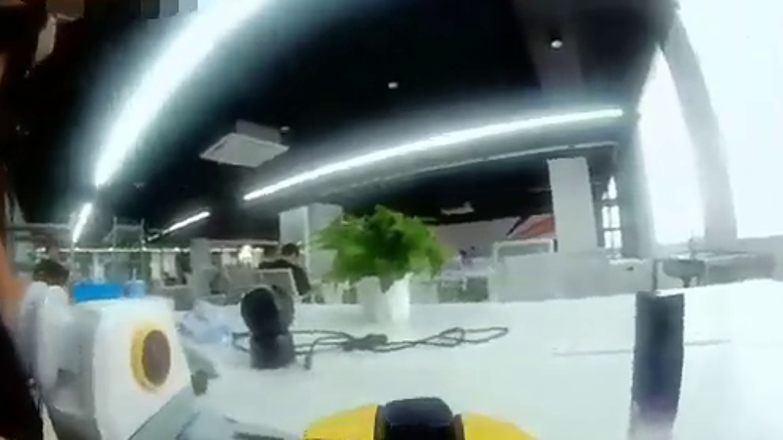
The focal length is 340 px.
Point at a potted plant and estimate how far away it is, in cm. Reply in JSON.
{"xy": [383, 247], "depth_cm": 83.8}
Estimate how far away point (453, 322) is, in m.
0.851
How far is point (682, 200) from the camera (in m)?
2.352
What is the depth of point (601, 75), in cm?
274.7
